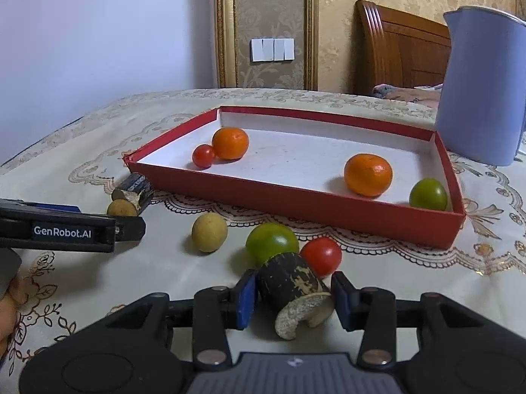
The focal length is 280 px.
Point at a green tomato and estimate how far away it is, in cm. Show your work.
Position in the image: (272, 242)
Edges: (246, 250), (293, 232)
Apparent size = sqrt((293 - 246)**2 + (250 - 232)**2) = 50 px
Actual size ~ 3.2 cm
Distance = focal length * actual size / apparent size = 280 * 3.2 / 50 = 17.9 cm
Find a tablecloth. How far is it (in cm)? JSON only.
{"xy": [491, 290], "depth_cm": 15.7}
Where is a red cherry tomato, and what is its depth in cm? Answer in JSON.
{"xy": [321, 256], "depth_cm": 17.1}
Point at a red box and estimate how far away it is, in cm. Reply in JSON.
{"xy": [302, 210], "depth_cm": 22.0}
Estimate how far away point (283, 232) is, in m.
0.178
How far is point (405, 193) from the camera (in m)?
0.261
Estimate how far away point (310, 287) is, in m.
0.122
